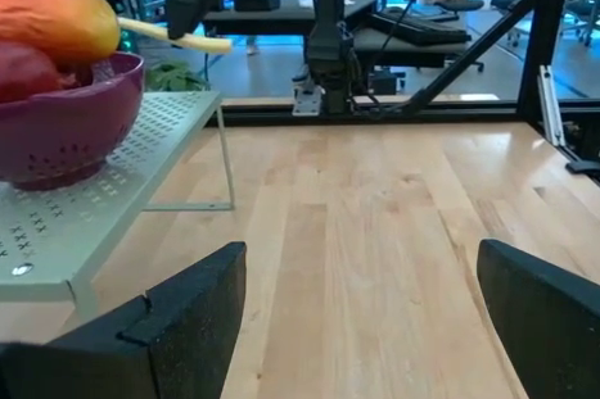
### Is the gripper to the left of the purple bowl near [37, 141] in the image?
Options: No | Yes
No

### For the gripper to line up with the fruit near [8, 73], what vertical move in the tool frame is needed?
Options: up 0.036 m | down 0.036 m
up 0.036 m

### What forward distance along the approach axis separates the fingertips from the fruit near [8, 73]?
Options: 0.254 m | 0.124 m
0.124 m

